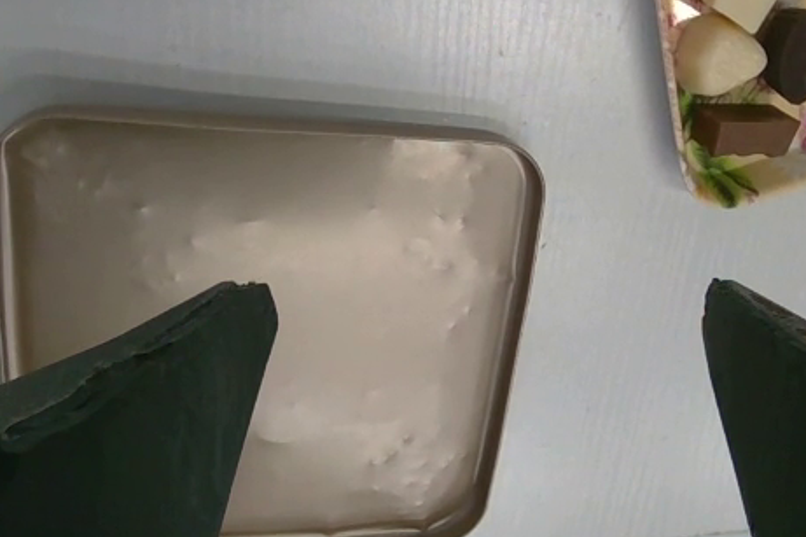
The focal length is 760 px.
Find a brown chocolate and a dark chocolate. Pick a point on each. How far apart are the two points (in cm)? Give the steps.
Brown chocolate: at (738, 130), depth ≈ 28.6 cm
Dark chocolate: at (796, 34), depth ≈ 28.0 cm
Difference across the image ≈ 4.0 cm
Depth difference = 28.6 − 28.0 = 0.6 cm
Total distance = √(difference across the image² + depth difference²) = √(4.0² + 0.6²) = 4.0 cm
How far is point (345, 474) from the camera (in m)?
0.316
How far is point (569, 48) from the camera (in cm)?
28.1
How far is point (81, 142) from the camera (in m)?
0.244
